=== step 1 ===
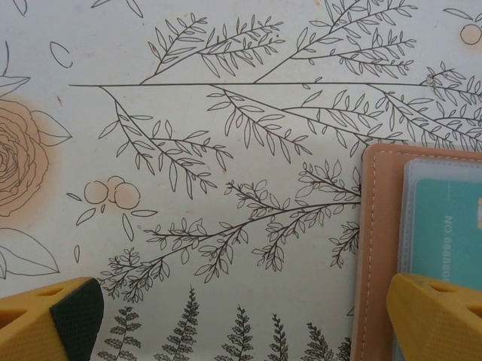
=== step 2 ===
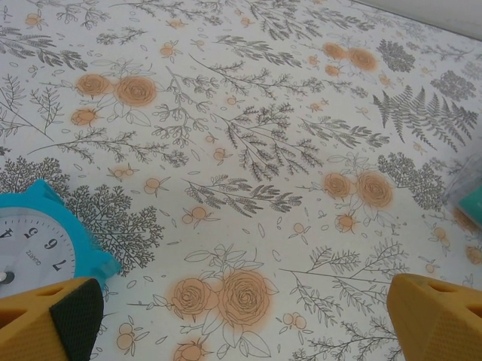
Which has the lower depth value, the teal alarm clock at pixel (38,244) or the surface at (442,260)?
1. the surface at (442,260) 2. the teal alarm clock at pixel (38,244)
2. the teal alarm clock at pixel (38,244)
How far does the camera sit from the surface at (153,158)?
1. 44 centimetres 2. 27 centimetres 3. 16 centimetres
2. 27 centimetres
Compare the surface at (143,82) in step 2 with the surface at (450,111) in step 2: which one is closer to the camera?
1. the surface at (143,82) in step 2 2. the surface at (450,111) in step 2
1. the surface at (143,82) in step 2
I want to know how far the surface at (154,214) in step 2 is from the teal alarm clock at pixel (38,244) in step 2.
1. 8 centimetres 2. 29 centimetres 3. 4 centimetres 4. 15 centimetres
1. 8 centimetres
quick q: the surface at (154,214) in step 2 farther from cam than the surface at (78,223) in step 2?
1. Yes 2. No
1. Yes
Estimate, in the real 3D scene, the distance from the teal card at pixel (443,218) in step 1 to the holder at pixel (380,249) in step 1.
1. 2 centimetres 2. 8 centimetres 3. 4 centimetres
1. 2 centimetres
